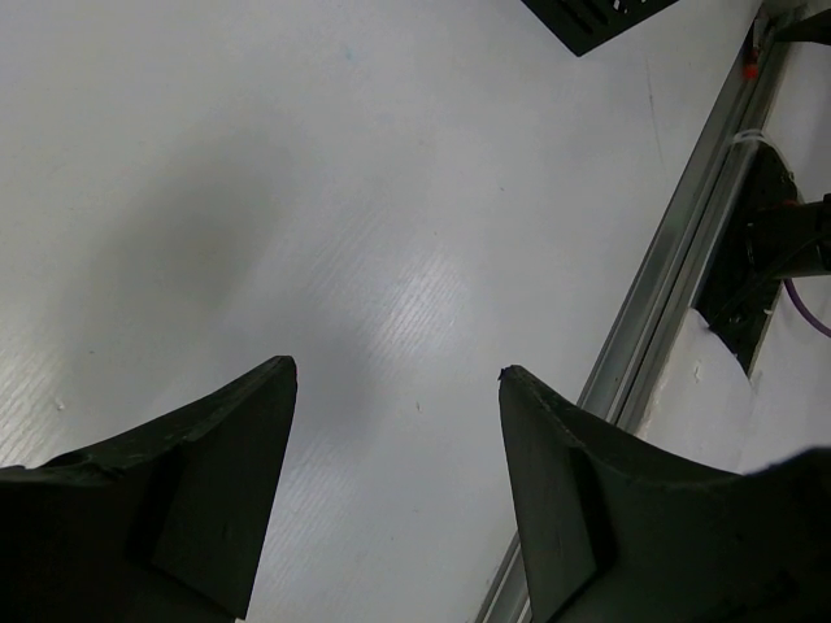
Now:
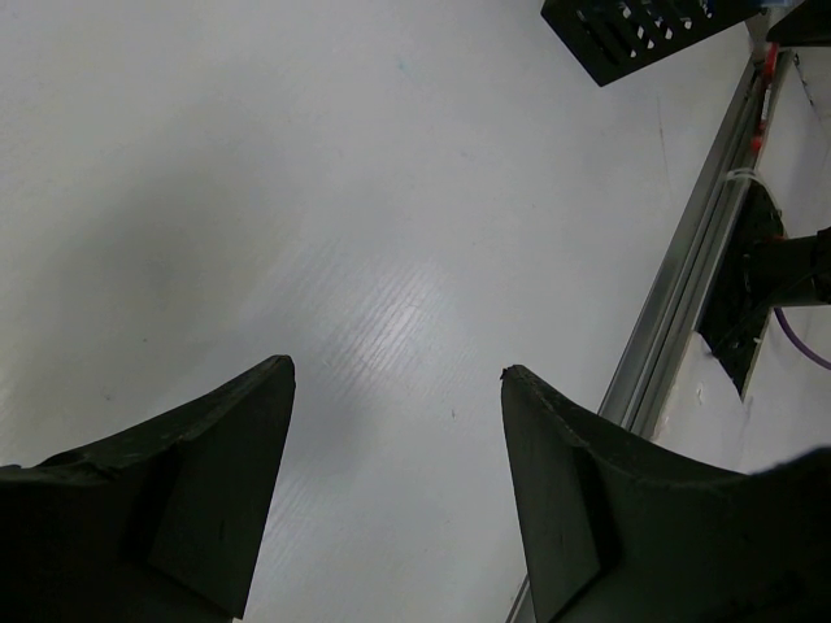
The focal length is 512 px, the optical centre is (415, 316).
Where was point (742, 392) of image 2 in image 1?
[748, 367]
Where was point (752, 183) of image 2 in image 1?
[760, 145]
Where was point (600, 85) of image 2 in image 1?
[578, 55]
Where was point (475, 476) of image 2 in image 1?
[447, 464]
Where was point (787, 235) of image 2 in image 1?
[801, 199]
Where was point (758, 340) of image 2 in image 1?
[769, 312]
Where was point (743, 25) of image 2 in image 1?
out of view
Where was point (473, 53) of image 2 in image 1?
[432, 35]
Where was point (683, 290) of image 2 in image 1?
[680, 263]
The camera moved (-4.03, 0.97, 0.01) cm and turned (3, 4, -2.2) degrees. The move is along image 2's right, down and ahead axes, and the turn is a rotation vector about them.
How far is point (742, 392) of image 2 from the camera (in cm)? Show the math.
Same point in image 1: (748, 367)
Lens distortion: small
With the camera's turn undone = (748, 367) rotated by (-3, -4, 2.2) degrees = (699, 403)
Parallax in x = 699 - 742 = -43 px
Pixels from centre = 699 - 415 = 284 px
Depth = (focal length × move right - pixels from centre × move ahead) / parallax = (512 × (-4.03) - 284 × 0.01) / (-43) = (-2063.36 - 2.84) / (-43) = -2066.2 / (-43) = 48.1 cm
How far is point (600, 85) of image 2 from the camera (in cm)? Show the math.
Same point in image 1: (578, 55)
Lens distortion: small
With the camera's turn undone = (578, 55) rotated by (-3, -4, 2.2) degrees = (545, 98)
Parallax in x = 545 - 600 = -55 px
Pixels from centre = 545 - 415 = 130 px
Depth = (focal length × move right - pixels from centre × move ahead) / parallax = (512 × (-4.03) - 130 × 0.01) / (-55) = (-2063.36 - 1.3) / (-55) = -2064.66 / (-55) = 37.5 cm
